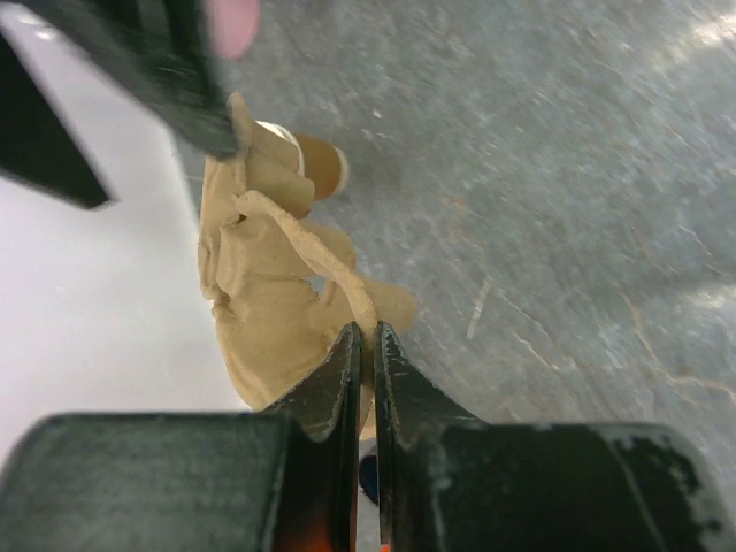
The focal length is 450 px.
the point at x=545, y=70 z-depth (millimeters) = 382
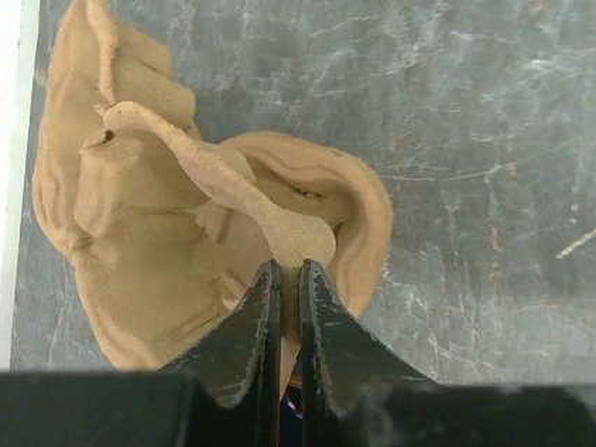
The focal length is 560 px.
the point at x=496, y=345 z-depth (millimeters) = 316
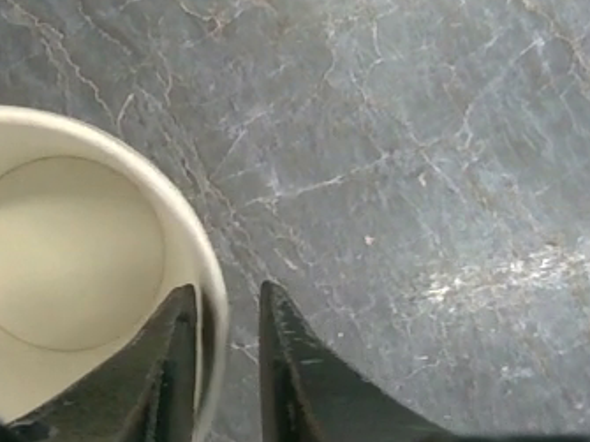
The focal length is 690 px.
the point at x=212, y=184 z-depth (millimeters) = 231
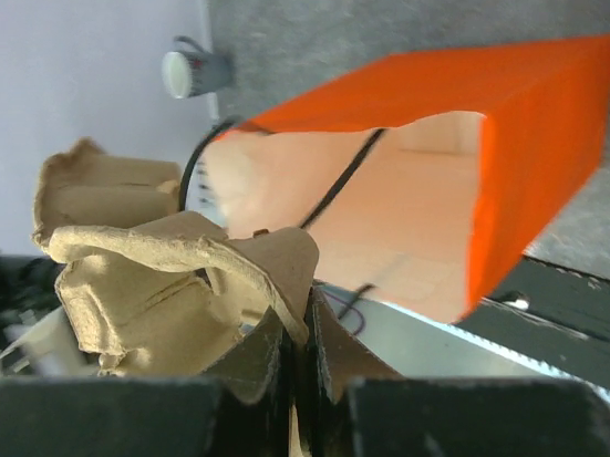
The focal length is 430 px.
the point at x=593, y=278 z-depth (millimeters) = 411
